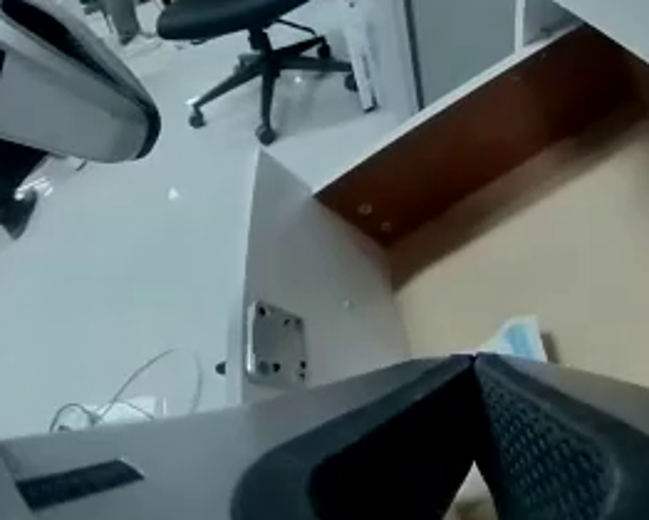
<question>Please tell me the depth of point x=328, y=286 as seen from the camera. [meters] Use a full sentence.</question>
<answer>Point x=328, y=286 has a depth from the camera of 0.270 meters.</answer>
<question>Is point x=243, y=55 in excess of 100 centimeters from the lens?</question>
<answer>Yes</answer>
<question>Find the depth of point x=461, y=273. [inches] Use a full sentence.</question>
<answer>From where the picture was taken, point x=461, y=273 is about 11.5 inches away.</answer>
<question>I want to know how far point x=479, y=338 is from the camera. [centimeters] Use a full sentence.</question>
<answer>Relative to the camera, point x=479, y=338 sits at a depth of 26.1 centimeters.</answer>
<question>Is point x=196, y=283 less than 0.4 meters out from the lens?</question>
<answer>No</answer>
